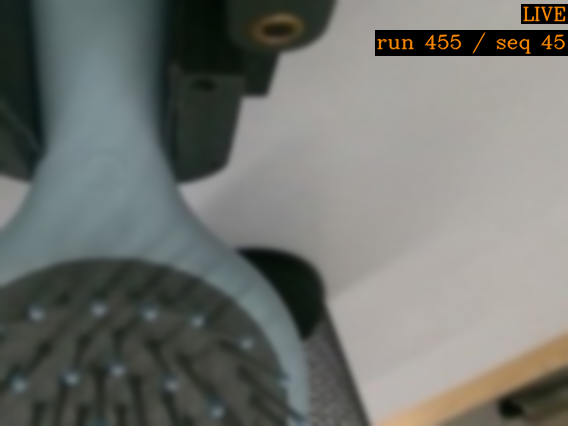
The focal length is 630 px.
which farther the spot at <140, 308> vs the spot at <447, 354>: The spot at <447, 354>
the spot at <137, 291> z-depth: 8.8cm
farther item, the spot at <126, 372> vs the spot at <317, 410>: The spot at <317, 410>
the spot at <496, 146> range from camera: 24.4cm
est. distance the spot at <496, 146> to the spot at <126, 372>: 19.1cm
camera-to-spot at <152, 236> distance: 8.9cm
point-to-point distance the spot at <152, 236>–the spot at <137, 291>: 0.8cm
